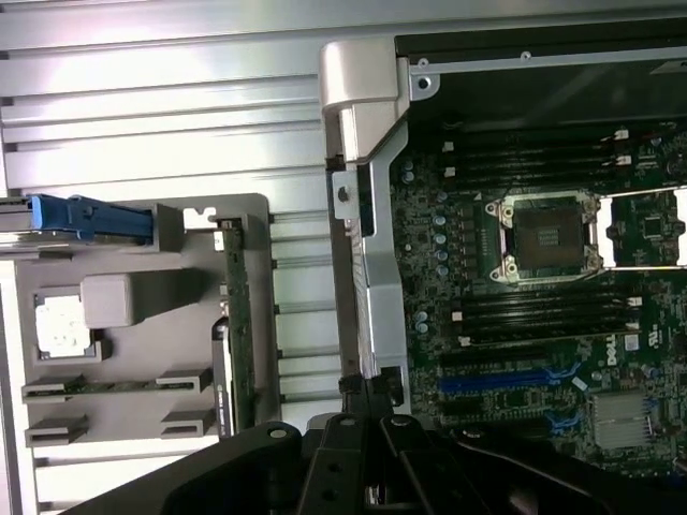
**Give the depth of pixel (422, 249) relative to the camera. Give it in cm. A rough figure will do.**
35

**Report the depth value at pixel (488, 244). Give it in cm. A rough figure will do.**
35

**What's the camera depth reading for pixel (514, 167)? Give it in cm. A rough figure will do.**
35

